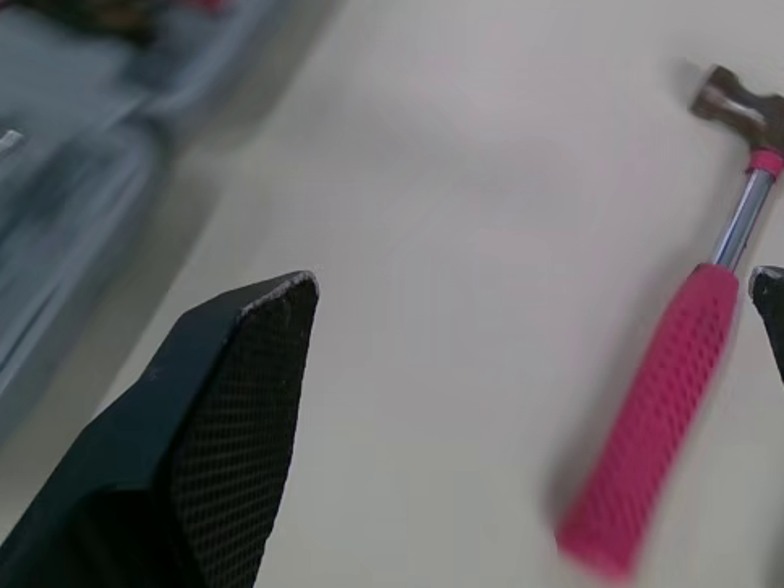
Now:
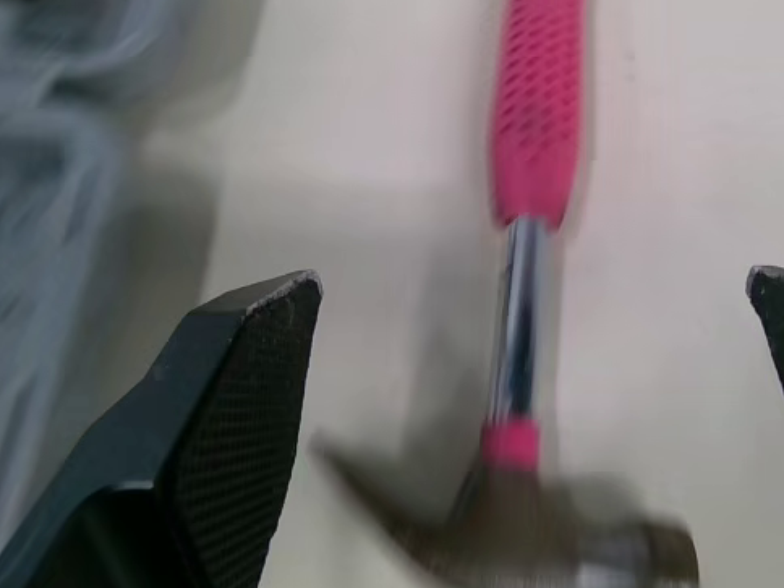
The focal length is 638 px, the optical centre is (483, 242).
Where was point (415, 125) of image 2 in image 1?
[358, 191]
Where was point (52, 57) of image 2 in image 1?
[137, 92]
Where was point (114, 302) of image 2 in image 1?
[124, 256]
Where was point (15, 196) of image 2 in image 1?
[86, 176]
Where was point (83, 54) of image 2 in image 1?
[156, 93]
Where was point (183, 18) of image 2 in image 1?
[231, 79]
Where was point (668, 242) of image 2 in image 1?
[504, 323]
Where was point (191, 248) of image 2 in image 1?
[183, 235]
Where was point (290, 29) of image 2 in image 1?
[299, 102]
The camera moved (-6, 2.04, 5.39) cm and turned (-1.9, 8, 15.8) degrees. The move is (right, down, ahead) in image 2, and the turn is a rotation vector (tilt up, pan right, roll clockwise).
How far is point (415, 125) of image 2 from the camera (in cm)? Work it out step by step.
In image 1: (358, 191)
Lens distortion: small
Corrected for the turn = (358, 191) rotated by (1.9, -8, -15.8) degrees = (250, 218)
Shift in x = 250 - 415 = -165 px
Pixels from centre = 250 - 483 = -233 px
Depth = (focal length · move right - pixels from centre · move ahead) / shift = (638 · (-6) - (-233) · 5.39) / (-165) = (-3828 - (-1255.87)) / (-165) = -2572.13 / (-165) = 15.6 cm
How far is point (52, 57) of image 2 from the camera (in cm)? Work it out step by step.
In image 1: (137, 92)
Lens distortion: small
Corrected for the turn = (137, 92) rotated by (1.9, -8, -15.8) degrees = (-26, 178)
Shift in y = 178 - 57 = 121 px
Pixels from centre = 178 - 242 = -64 px
Depth = (focal length · move down - pixels from centre · move ahead) / shift = (638 · 2.04 - (-64) · 5.39) / 121 = (1301.52 - (-344.96)) / 121 = 1646.48 / 121 = 13.6 cm
